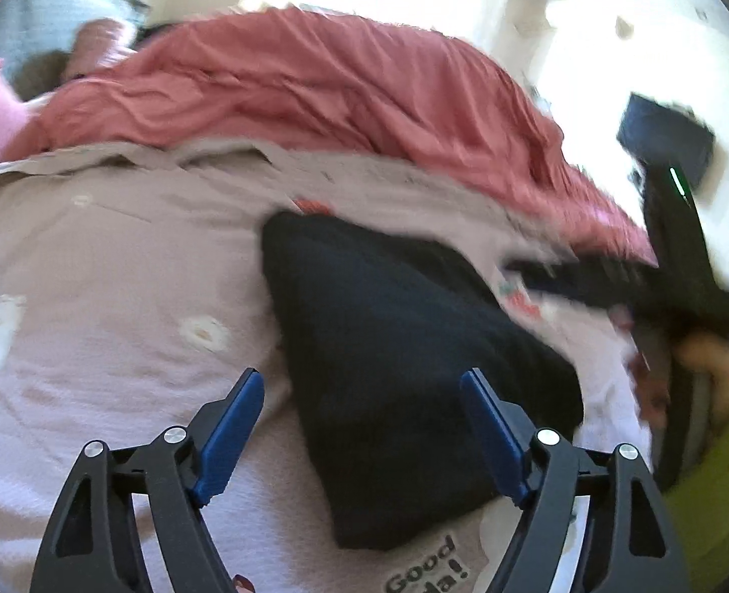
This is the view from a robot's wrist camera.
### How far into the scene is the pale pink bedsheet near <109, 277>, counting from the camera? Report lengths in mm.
The depth is 193 mm.

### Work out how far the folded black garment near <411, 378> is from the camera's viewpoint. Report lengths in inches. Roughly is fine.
Estimated at 5 in.

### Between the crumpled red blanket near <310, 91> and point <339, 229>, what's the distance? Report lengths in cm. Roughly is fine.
40 cm

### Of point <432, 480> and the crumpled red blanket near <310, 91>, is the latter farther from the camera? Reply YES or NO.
YES

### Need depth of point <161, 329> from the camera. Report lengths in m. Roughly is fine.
0.18 m.

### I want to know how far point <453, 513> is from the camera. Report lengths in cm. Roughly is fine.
About 11 cm from the camera.

